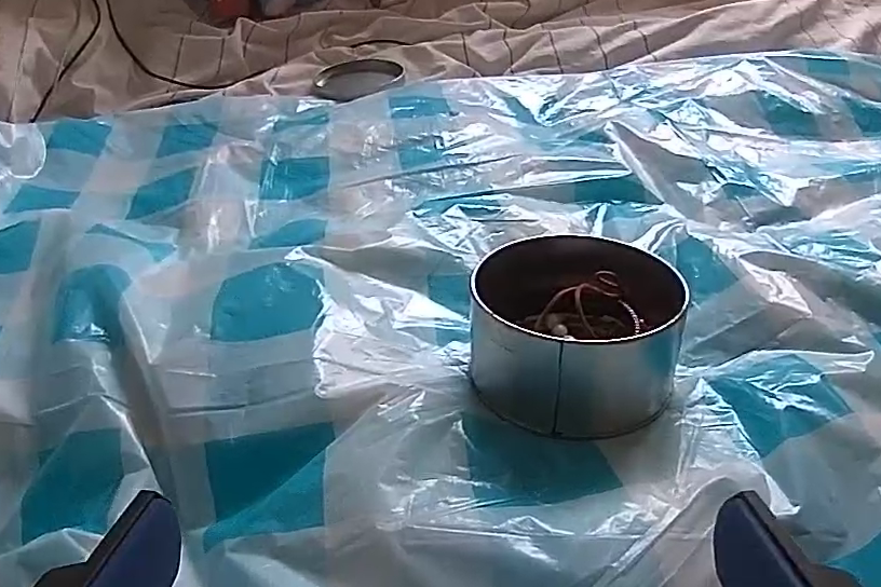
If only the right half of the picture were kept, would the round tin seen at column 579, row 353 be cropped out?
Answer: no
If the frame stays fixed, which way must the picture move to put the round tin seen at column 579, row 353 in the centre, right or left?
Answer: left
